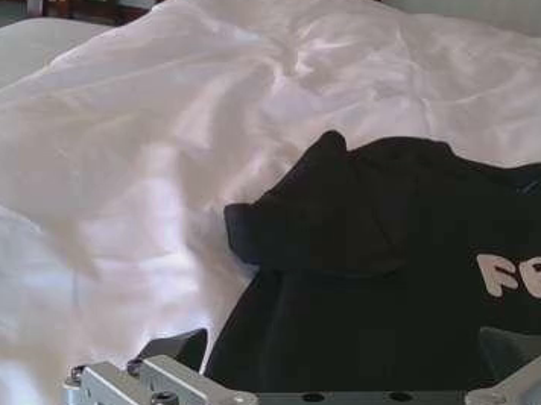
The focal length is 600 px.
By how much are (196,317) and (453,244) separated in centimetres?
22.9

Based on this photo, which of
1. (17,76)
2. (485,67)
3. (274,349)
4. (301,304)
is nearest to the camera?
(274,349)

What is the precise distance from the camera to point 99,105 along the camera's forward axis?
24.10 inches

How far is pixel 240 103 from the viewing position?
2.355ft

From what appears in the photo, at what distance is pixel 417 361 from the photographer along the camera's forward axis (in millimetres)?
364

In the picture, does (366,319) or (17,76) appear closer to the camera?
(366,319)

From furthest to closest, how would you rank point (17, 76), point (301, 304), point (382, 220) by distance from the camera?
1. point (17, 76)
2. point (382, 220)
3. point (301, 304)

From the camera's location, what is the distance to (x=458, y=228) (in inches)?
19.81

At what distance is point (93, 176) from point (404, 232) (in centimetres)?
25.2

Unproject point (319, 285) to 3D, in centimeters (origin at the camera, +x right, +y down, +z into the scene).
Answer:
(3.4, 5.6, 40.1)

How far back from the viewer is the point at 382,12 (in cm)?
139.5

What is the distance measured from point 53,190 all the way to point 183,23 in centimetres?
57.9

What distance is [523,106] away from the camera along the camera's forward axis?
0.885 meters

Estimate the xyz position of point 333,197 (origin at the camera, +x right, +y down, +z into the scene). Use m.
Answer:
(0.052, -0.004, 0.492)

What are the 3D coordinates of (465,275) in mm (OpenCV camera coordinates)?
(149, 56, 448)

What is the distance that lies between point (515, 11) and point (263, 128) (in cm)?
324.8

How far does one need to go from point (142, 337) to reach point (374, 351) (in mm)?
139

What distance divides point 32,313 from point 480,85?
82.7 centimetres

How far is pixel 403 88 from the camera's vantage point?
85.1 centimetres

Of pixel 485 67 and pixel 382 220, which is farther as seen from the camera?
pixel 485 67

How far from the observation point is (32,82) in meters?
0.622

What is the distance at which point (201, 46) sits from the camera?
35.29 inches

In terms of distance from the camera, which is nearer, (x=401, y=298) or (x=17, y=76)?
(x=401, y=298)
